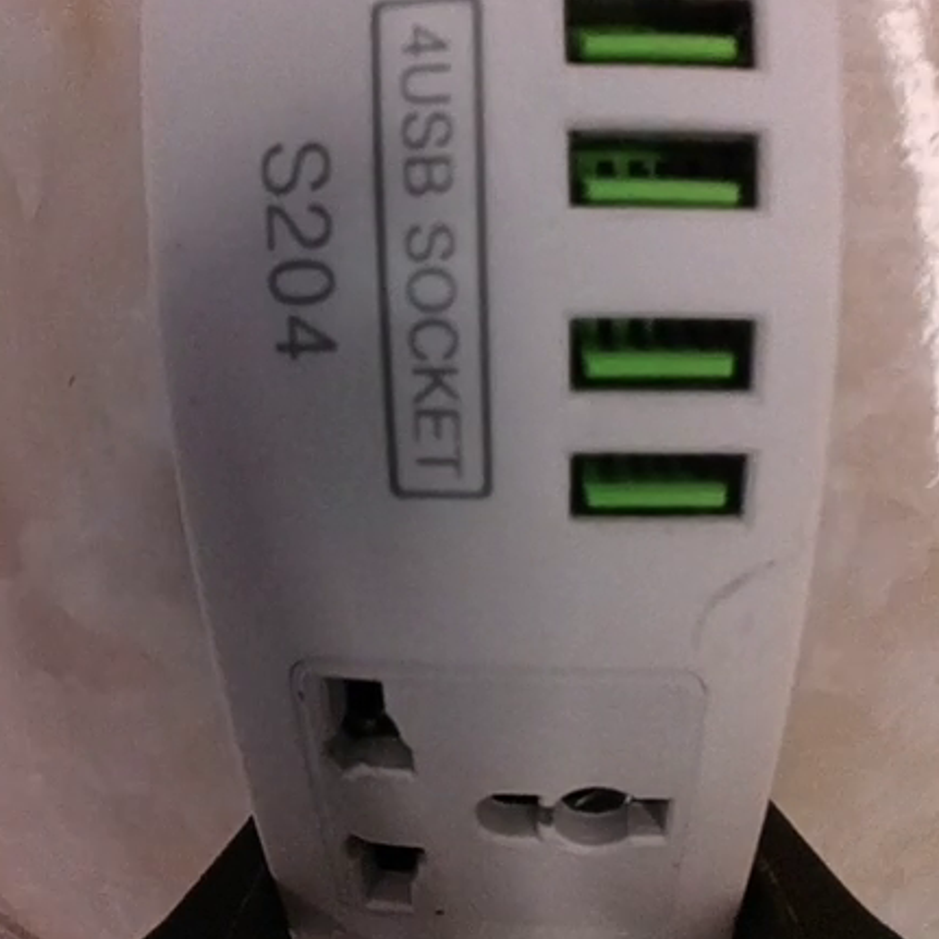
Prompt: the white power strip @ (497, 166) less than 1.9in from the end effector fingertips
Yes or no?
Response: no

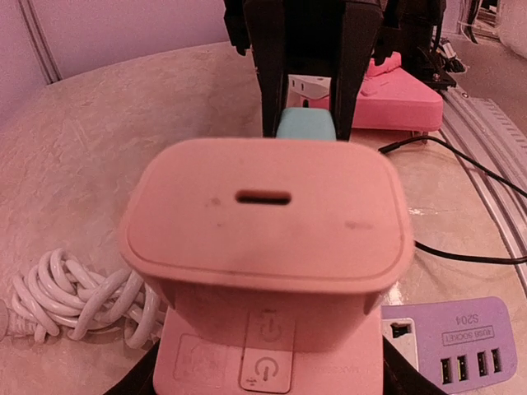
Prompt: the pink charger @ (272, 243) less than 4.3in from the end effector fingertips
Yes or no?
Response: yes

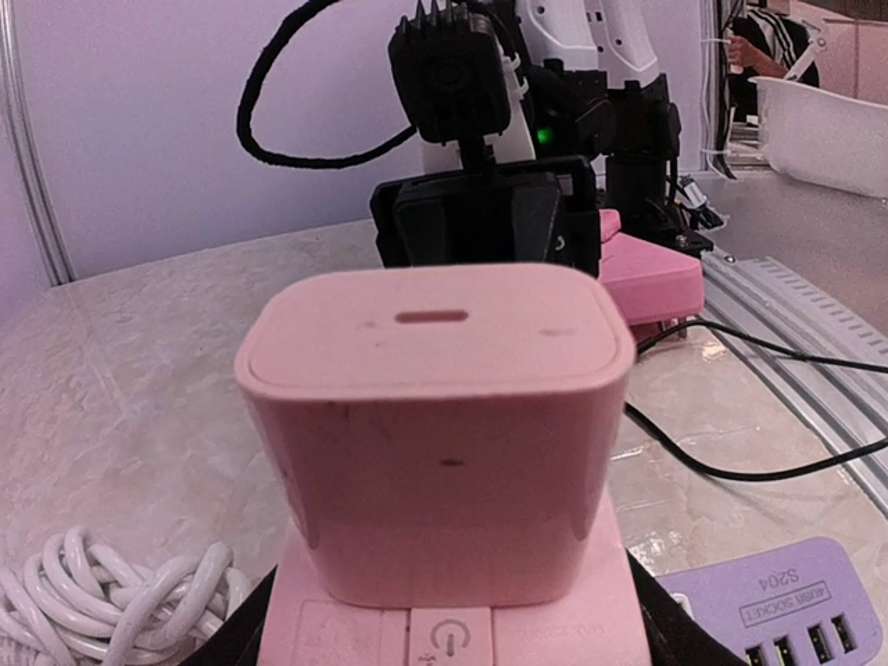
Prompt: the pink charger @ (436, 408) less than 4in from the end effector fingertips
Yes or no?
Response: yes

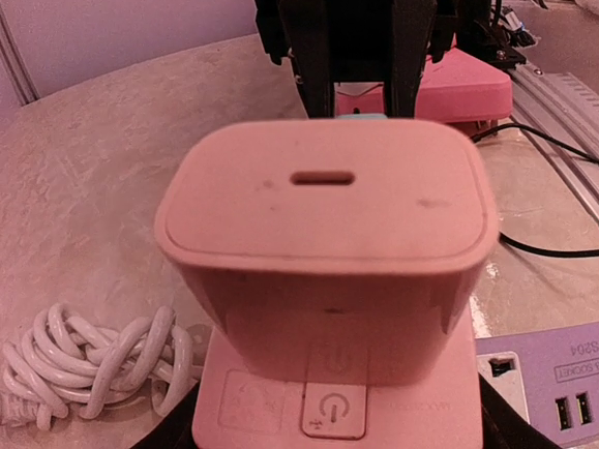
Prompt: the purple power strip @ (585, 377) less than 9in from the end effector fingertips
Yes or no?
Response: yes

